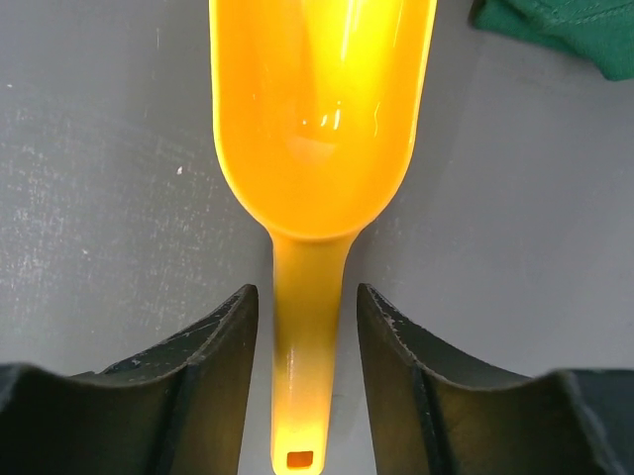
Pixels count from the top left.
How far does the camera sit from point 608,26? (in inches) Leave out the unit. -> 5.0
Which is further off, point 190,285 or point 247,196? -> point 190,285
ok so point 98,359 and point 161,78, which one is further away from the camera in this shot -> point 98,359
Compute the depth of point 528,287 in camera coordinates. (in inches) Leave out the unit. -> 6.6
Give me the range from the camera to point 54,155. (in inches) Leave out the unit. -> 5.8
